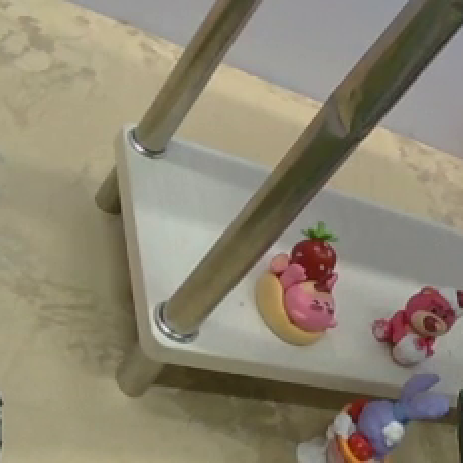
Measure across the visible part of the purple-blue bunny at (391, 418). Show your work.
Actual size ≈ 5.0 cm
Opposite edges: (367, 436), (429, 392)
Size in pixels = sqrt((429 - 367)^2 + (436 - 392)^2) = 76 px
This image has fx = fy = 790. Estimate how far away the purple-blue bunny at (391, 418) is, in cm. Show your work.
Distance = focal length * actual size / size in pixels = 790 * 5.0 / 76 = 52.0 cm
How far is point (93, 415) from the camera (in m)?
0.48
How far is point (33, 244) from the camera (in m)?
0.54
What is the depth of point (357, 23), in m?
0.85
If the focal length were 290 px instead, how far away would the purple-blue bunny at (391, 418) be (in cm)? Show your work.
Distance = focal length * actual size / size in pixels = 290 * 5.0 / 76 = 19.1 cm
